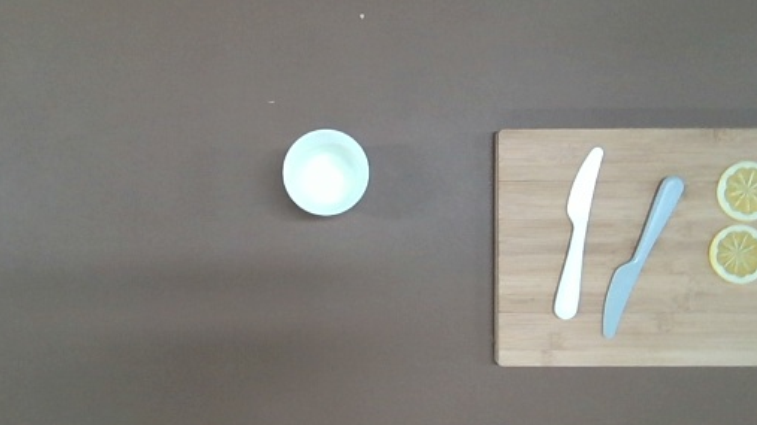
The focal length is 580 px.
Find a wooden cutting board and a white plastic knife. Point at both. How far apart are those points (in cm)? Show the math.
Wooden cutting board: at (687, 316), depth ~ 57.4 cm
White plastic knife: at (584, 185), depth ~ 57.1 cm
Gap in the image plane ~ 16.8 cm
Depth gap = 57.4 - 57.1 = 0.3 cm
Straight-line distance = sqrt(gap in the image plane**2 + depth gap**2) = sqrt(16.8**2 + 0.3**2) = 16.8 cm
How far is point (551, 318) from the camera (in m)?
0.58
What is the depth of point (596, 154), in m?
0.57
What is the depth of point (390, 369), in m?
0.59
